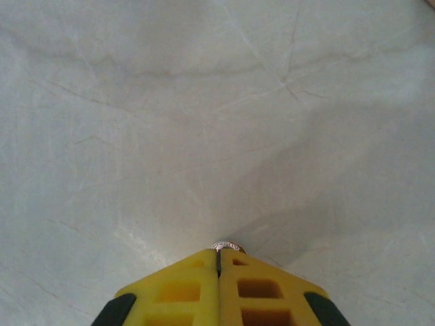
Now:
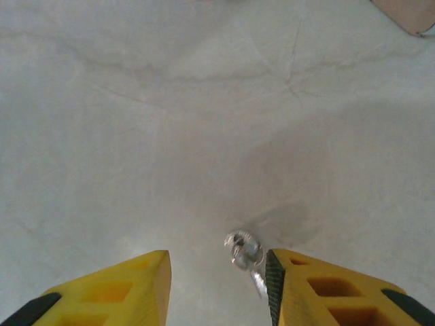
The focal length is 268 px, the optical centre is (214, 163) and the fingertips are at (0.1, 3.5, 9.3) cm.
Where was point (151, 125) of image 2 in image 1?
[115, 133]
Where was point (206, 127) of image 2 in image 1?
[184, 135]
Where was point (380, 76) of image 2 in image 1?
[403, 72]
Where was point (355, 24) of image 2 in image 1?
[371, 3]
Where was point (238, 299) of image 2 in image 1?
out of view
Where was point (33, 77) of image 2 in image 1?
out of view
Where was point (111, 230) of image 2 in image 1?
[71, 259]
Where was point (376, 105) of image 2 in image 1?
[396, 109]
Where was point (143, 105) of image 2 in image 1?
[104, 107]
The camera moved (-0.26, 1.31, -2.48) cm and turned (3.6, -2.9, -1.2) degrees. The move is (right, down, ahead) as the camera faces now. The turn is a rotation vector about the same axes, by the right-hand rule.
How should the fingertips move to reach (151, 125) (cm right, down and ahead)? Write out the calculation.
Same point in image 1: (115, 133)
Lens distortion: small
With the camera's turn undone = (115, 133) rotated by (-3.6, 2.9, 1.2) degrees = (131, 148)
Shift in y = 148 - 125 = 23 px
Pixels from centre = 148 - 163 = -15 px
Depth = (focal length * move down - pixels from centre * move ahead) / shift = (268 * 1.31 - (-15) * (-2.48)) / 23 = (351.08 - 37.2) / 23 = 313.88 / 23 = 13.6 cm
Right of the camera = (x - centre x) * depth / focal length = (151 - 214) * 13.6 / 268 = -3.2 cm
Down from the camera = (y - centre y) * depth / focal length = (125 - 163) * 13.6 / 268 = -1.9 cm
Offset = (right, down, depth) - fingertips = (-3.2, -1.9, 13.6) - (0.1, 3.5, 9.3) = (-3.3, -5.4, 4.3) cm
Between the fingers? no
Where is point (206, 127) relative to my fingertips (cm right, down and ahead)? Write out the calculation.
Same point in image 1: (184, 135)
Lens distortion: small
With the camera's turn undone = (184, 135) rotated by (-3.6, 2.9, 1.2) degrees = (198, 152)
Shift in y = 152 - 127 = 25 px
Pixels from centre = 152 - 163 = -11 px
Depth = (focal length * move down - pixels from centre * move ahead) / shift = (268 * 1.31 - (-11) * (-2.48)) / 25 = (351.08 - 27.28) / 25 = 323.8 / 25 = 13.0 cm
Right of the camera = (x - centre x) * depth / focal length = (206 - 214) * 13.0 / 268 = -0.4 cm
Down from the camera = (y - centre y) * depth / focal length = (127 - 163) * 13.0 / 268 = -1.7 cm
Offset = (right, down, depth) - fingertips = (-0.4, -1.7, 13.0) - (0.1, 3.5, 9.3) = (-0.5, -5.2, 3.7) cm
Between the fingers? no
